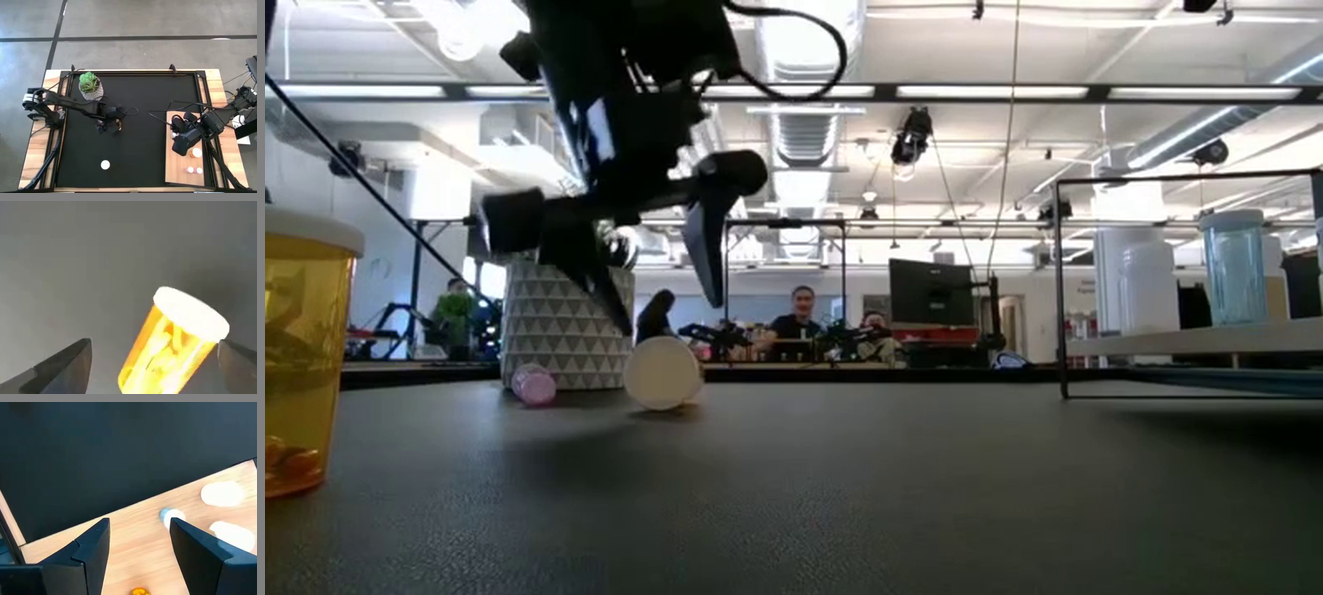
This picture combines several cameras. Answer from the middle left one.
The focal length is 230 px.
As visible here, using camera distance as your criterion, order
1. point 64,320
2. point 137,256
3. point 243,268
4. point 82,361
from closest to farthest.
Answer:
1. point 82,361
2. point 243,268
3. point 137,256
4. point 64,320

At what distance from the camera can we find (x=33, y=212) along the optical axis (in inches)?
7.61

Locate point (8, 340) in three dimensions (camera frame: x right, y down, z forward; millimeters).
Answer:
(-112, 40, 217)

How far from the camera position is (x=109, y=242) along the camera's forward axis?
173mm

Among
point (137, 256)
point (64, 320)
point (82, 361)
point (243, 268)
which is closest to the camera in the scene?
point (82, 361)

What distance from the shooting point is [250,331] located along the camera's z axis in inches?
5.70

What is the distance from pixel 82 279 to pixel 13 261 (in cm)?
7.0

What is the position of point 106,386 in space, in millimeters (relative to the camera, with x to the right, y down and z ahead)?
(-18, 73, 186)

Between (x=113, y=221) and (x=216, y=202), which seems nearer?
(x=216, y=202)

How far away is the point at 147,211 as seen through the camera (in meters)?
0.161

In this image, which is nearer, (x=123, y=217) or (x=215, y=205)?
(x=215, y=205)

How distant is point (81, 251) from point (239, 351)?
135 millimetres

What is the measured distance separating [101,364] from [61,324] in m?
0.047

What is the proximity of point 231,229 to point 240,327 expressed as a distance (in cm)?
6.2

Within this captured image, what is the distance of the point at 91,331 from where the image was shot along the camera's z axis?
0.608 feet

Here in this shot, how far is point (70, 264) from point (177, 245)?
85mm

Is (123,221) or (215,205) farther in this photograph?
(123,221)

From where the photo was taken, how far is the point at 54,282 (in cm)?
19.3

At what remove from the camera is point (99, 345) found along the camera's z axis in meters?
0.184

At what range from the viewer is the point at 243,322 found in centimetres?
14.6

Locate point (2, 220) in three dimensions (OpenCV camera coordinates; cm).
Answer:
(-10.9, -6.7, 20.5)

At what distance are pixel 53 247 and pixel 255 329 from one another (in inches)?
6.30

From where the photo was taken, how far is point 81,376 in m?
0.090
